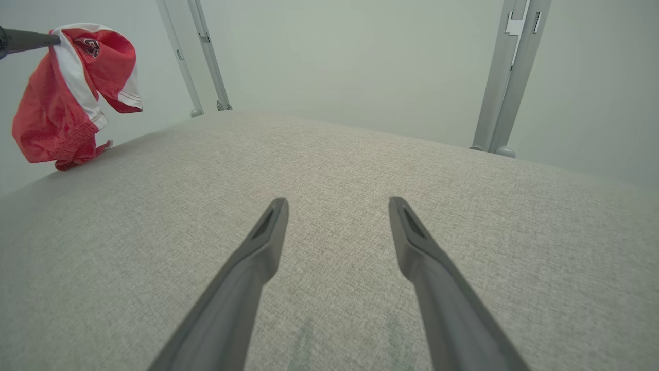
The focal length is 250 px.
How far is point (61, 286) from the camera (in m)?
0.195
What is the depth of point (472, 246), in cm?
17.7
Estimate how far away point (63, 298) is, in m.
0.185
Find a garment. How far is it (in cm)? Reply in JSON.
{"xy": [62, 108], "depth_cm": 32.7}
